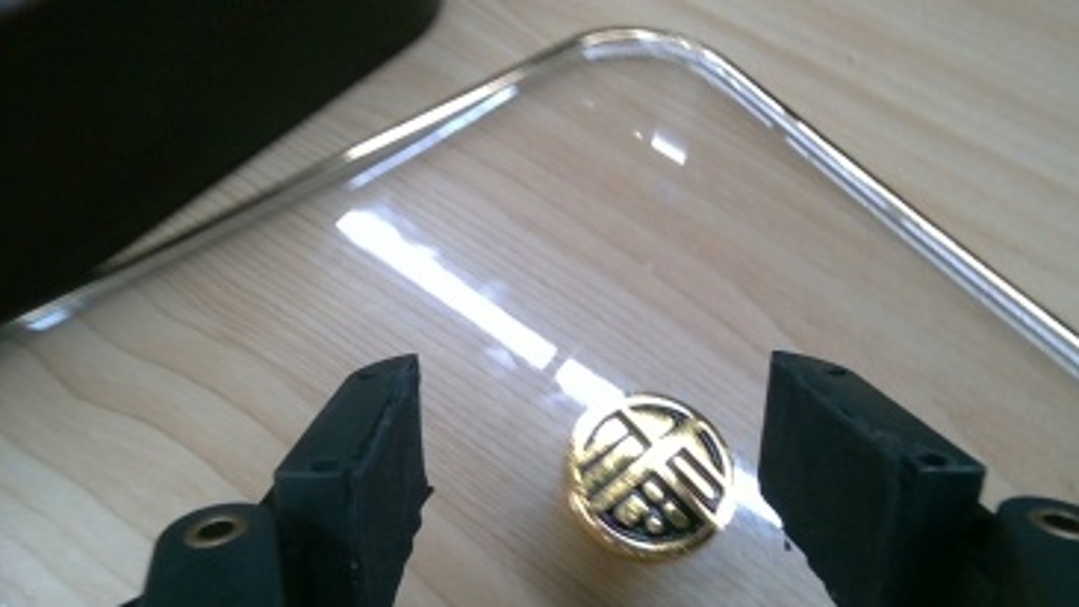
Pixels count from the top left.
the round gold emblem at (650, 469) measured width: 3.8 centimetres
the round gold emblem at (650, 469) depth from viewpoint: 14.8 centimetres
